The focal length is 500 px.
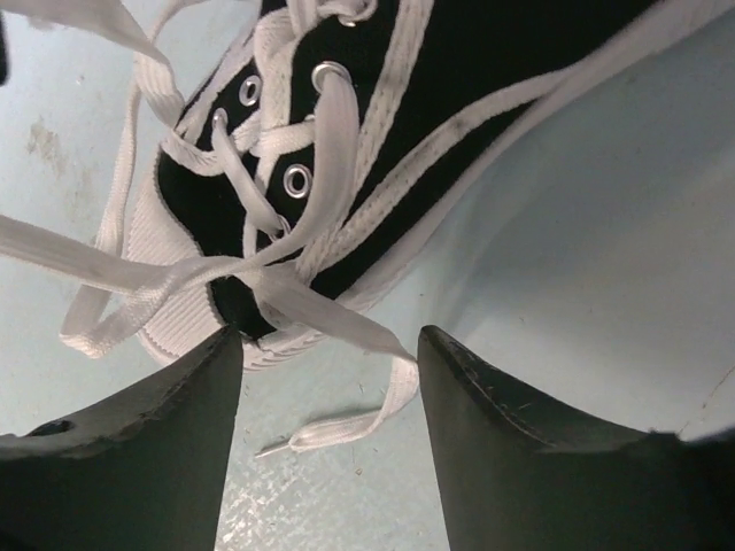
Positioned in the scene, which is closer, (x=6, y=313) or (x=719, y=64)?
(x=719, y=64)

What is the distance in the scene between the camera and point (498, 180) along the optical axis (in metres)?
0.159

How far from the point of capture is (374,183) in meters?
0.115

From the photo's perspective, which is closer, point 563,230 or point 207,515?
point 207,515

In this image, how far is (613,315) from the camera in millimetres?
148

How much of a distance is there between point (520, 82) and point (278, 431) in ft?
0.501

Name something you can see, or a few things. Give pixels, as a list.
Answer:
- laces (236, 272)

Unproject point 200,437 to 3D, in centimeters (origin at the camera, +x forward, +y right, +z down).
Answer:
(10.0, -3.5, 3.4)

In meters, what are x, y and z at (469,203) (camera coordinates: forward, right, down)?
(0.162, 0.032, -0.023)

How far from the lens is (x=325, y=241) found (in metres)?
0.125

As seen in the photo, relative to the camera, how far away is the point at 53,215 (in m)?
0.243

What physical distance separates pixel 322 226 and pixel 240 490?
0.452 feet

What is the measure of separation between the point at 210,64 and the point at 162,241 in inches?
3.33

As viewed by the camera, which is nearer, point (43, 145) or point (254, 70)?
point (254, 70)

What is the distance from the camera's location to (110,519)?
60 mm

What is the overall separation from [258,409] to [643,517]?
0.552ft

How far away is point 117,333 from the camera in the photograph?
5.15 inches

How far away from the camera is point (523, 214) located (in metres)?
0.156
